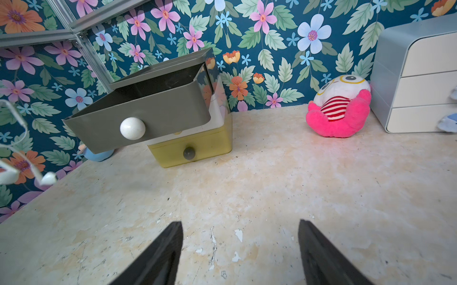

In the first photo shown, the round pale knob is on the left.
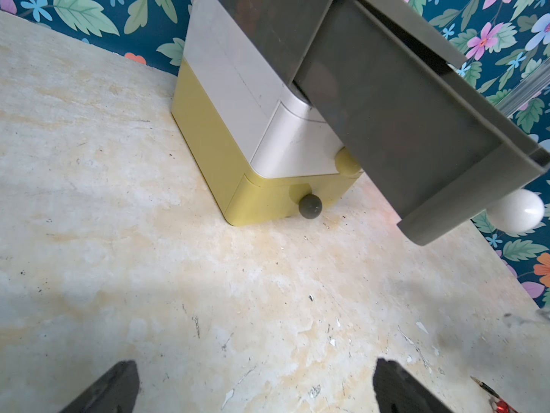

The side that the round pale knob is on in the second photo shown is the right.
